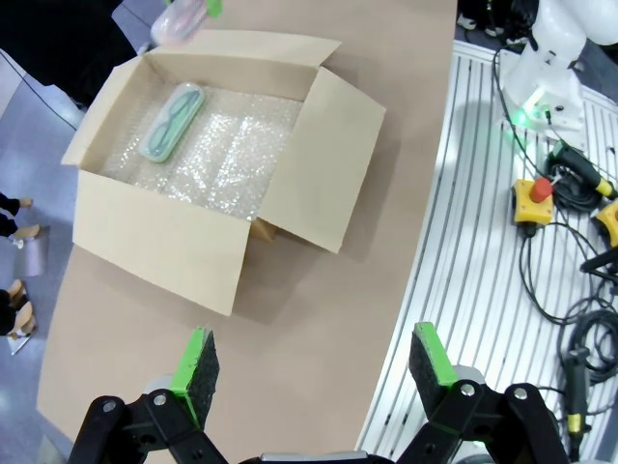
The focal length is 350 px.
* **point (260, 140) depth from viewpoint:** 556 millimeters.
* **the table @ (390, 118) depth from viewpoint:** 549 millimeters.
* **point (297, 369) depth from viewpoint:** 467 millimeters.
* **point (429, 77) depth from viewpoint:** 562 millimeters.
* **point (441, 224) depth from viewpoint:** 642 millimeters.
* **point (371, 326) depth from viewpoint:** 469 millimeters.
